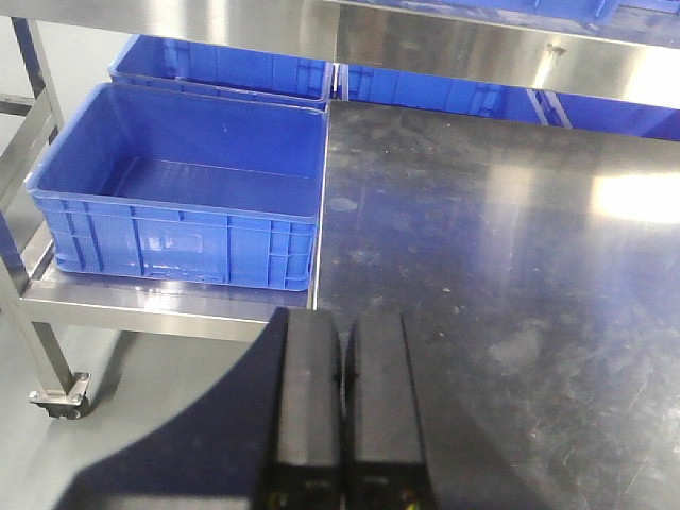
1. Of the spot at column 457, row 207 and the spot at column 70, row 404, which has the smaller depth?
the spot at column 457, row 207
2. how far is it the spot at column 284, row 182 to the spot at column 364, row 166
(Unit: m)
0.617 m
3. Camera distance of the spot at column 555, row 221? (Unit: m)
0.451 m
